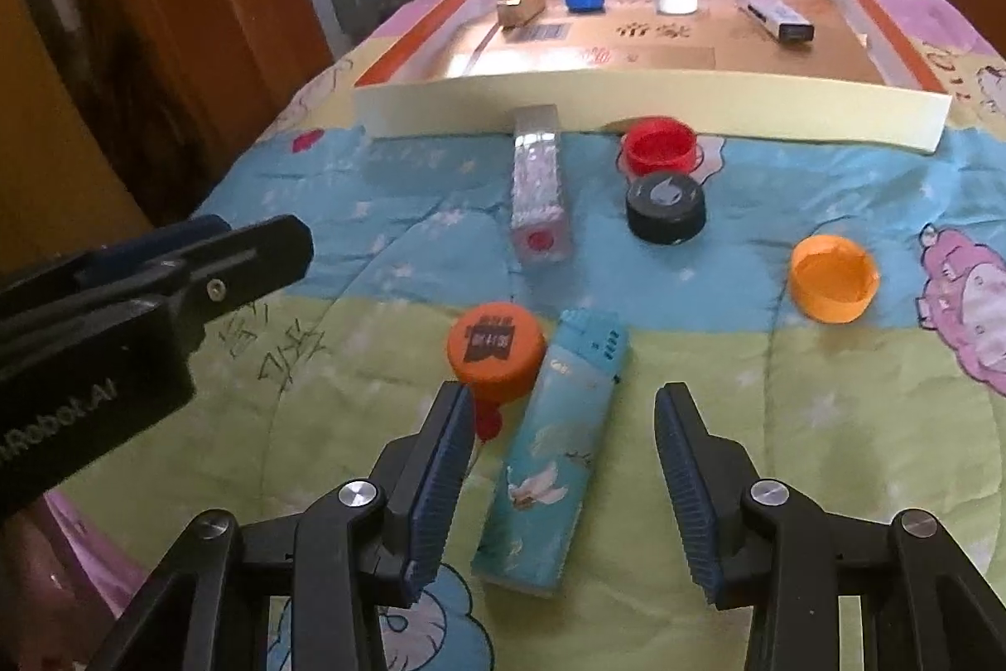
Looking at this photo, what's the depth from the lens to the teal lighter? 125 millimetres.
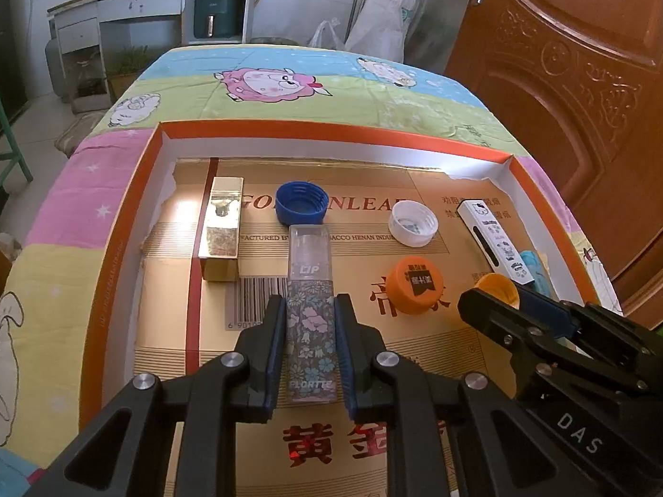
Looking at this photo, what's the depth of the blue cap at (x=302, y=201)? 170 millimetres.
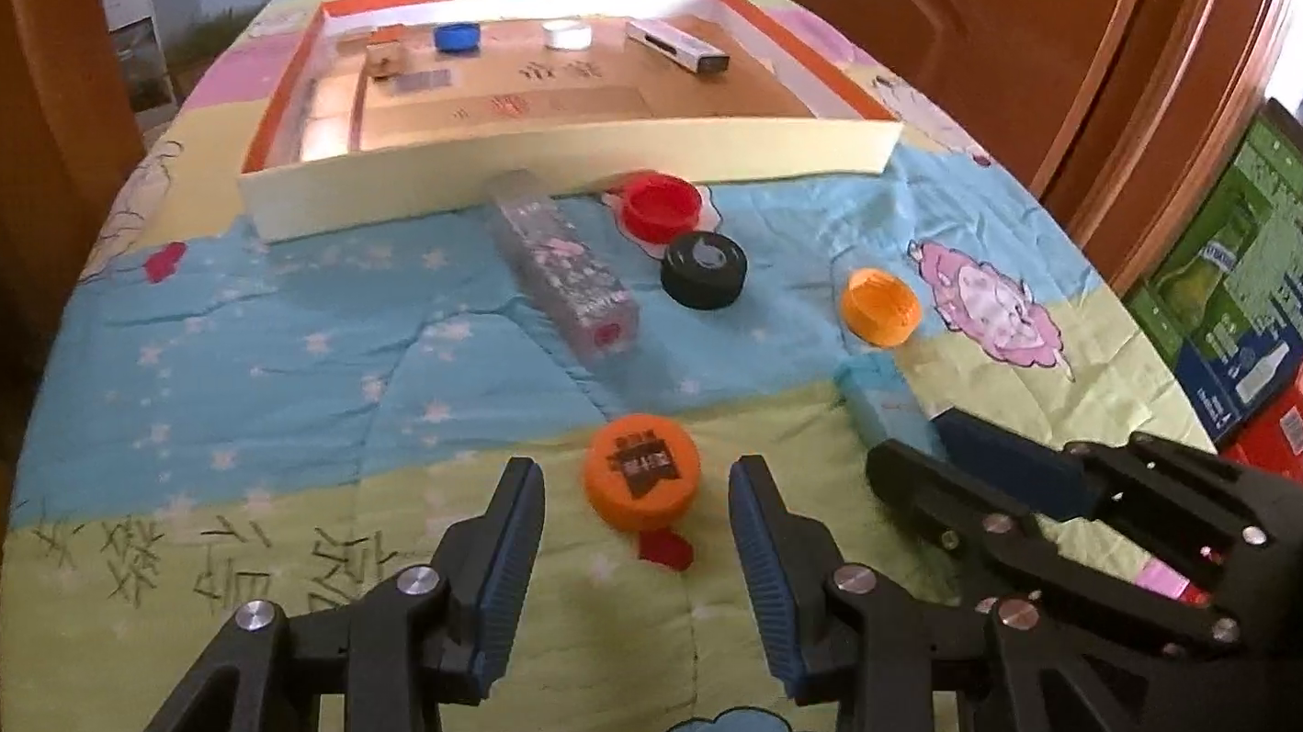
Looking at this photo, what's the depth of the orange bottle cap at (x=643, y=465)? 140 millimetres.
